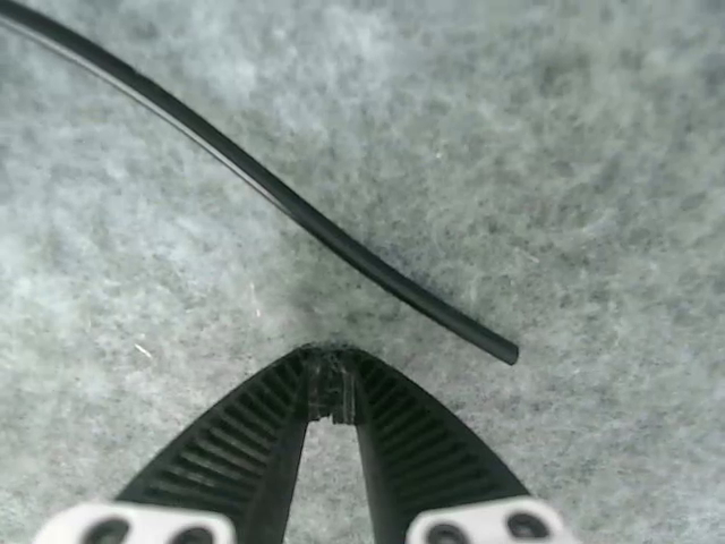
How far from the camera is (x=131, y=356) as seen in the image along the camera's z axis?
0.15 meters

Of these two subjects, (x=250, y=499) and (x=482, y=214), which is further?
(x=482, y=214)

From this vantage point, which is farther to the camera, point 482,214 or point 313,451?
point 313,451

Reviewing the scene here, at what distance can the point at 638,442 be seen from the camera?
0.16 metres

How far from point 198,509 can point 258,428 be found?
0.065 ft

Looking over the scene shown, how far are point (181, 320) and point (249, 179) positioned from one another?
49 mm

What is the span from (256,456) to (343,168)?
0.233 feet

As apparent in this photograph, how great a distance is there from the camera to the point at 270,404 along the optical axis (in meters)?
0.10

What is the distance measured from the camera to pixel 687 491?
170 mm

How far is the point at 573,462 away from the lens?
0.545ft

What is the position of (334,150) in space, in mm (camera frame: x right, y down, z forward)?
(-6, -29, 128)

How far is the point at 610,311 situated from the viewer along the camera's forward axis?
143 mm

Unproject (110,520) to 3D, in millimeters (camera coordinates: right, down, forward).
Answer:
(-35, 36, 73)

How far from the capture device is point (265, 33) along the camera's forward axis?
117mm

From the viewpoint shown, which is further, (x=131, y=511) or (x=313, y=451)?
(x=313, y=451)

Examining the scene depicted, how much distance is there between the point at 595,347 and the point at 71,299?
0.493ft

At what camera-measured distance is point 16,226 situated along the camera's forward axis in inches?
5.44
